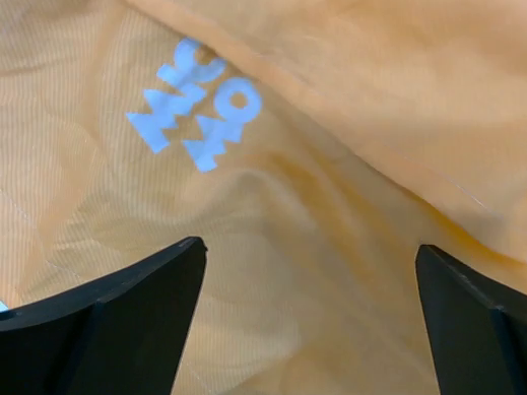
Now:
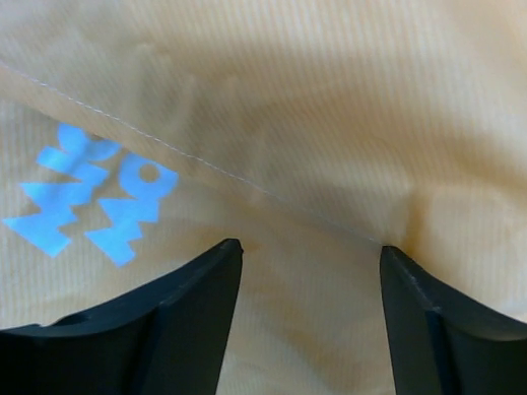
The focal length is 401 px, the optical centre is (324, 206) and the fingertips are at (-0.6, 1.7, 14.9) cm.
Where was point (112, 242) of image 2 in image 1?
[200, 152]
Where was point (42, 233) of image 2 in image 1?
[150, 130]
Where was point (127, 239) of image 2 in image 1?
[213, 152]
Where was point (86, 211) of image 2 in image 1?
[185, 122]
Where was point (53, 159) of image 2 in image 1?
[168, 74]
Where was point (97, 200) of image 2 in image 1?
[195, 115]
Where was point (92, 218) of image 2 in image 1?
[189, 130]
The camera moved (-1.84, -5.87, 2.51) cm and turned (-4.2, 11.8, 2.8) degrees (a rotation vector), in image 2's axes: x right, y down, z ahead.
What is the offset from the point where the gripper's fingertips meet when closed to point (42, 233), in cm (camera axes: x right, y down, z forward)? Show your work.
Match in image 1: (150, 130)
Lens distortion: small
With the camera's turn undone = (150, 130) rotated by (4.2, -11.8, -2.8) degrees = (31, 99)
Disparity in y = 99 − 233 = -134 px
Pixels from centre = 99 − 206 = -107 px
Depth = (focal length × move down − pixels from centre × move ahead) ÷ disparity = (401 × (-5.87) − (-107) × 2.51) ÷ (-134) = (-2353.87 − (-268.57)) ÷ (-134) = -2085.3 ÷ (-134) = 15.6 cm
Right of the camera ≈ -11.2 cm
Down from the camera ≈ 1.0 cm
From the fingertips = (right, down, depth) − fingertips = (-11.2, 1.0, 15.6) − (-0.6, 1.7, 14.9) = (-10.6, -0.7, 0.7) cm
Would closing now pinch that exact spot? no
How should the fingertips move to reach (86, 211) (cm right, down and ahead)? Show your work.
Match in image 1: (185, 122)
Lens distortion: small
With the camera's turn undone = (185, 122) rotated by (4.2, -11.8, -2.8) degrees = (75, 90)
Disparity in y = 90 − 211 = -121 px
Pixels from centre = 90 − 206 = -116 px
Depth = (focal length × move down − pixels from centre × move ahead) ÷ disparity = (401 × (-5.87) − (-116) × 2.51) ÷ (-121) = (-2353.87 − (-291.16)) ÷ (-121) = -2062.71 ÷ (-121) = 17.0 cm
Right of the camera = (x − centre x) × depth ÷ focal length = (86 − 324) × 17.0 ÷ 401 = -10.1 cm
Down from the camera = (y − centre y) × depth ÷ focal length = (211 − 206) × 17.0 ÷ 401 = 0.2 cm
From the fingertips = (right, down, depth) − fingertips = (-10.1, 0.2, 17.0) − (-0.6, 1.7, 14.9) = (-9.5, -1.5, 2.1) cm
Would closing now pinch that exact spot? no
